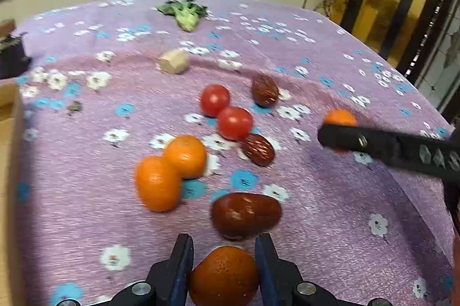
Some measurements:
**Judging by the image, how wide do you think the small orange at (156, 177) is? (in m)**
0.029 m.

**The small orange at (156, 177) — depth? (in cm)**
15.0 cm.

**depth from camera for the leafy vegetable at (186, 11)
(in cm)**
40.4 cm.

